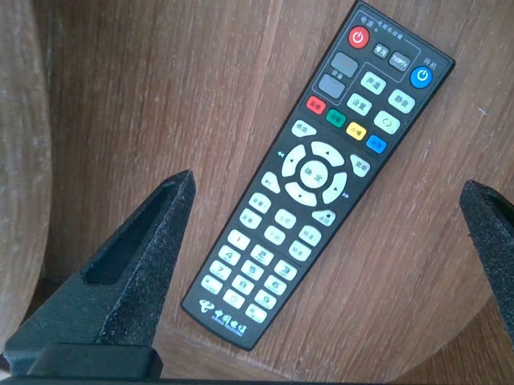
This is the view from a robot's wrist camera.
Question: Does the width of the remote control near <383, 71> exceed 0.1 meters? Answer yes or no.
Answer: no

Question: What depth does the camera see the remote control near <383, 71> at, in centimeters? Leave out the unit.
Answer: 14.6

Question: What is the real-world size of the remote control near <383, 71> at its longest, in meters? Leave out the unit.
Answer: 0.180

